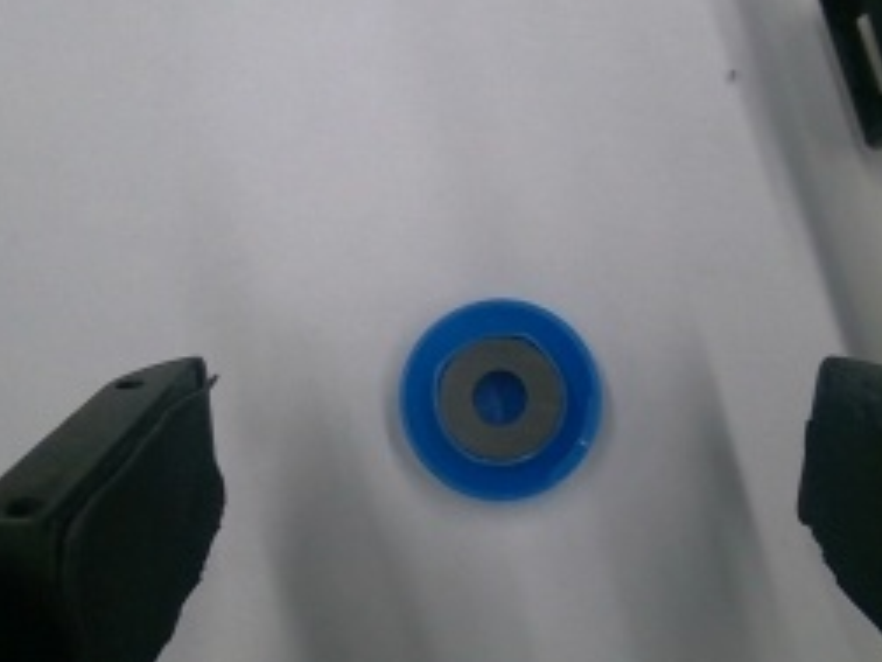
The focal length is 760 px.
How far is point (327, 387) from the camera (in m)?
0.120
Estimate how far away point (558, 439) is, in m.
0.110
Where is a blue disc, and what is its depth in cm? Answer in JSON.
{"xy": [551, 429], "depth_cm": 10.9}
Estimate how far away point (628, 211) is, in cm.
12.0
